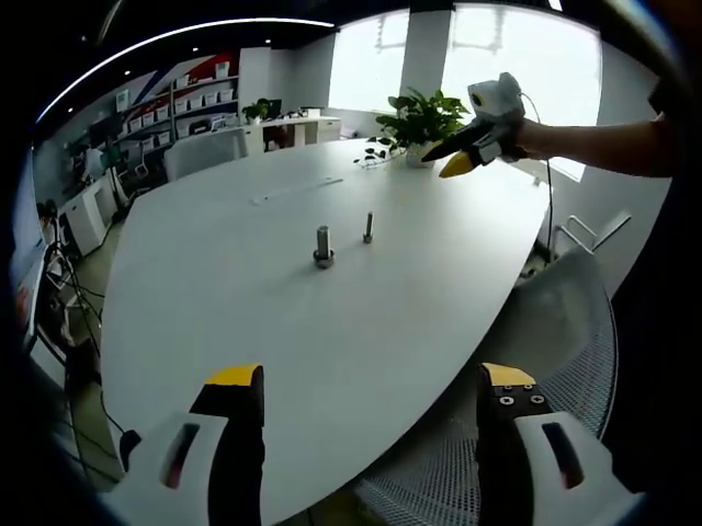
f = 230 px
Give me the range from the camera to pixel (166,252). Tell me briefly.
Depth: 14.7 inches.
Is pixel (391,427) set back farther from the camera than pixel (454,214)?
no
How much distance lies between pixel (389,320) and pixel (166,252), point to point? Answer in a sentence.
They're about 19.1 inches apart.
